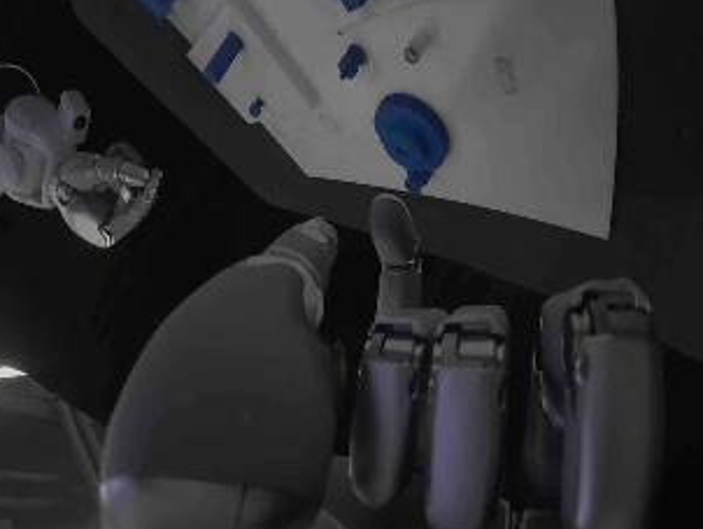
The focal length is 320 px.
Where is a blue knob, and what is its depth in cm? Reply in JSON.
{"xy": [410, 138], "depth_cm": 21.2}
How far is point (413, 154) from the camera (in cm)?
22.5
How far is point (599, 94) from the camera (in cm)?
11.2
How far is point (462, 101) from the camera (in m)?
0.18
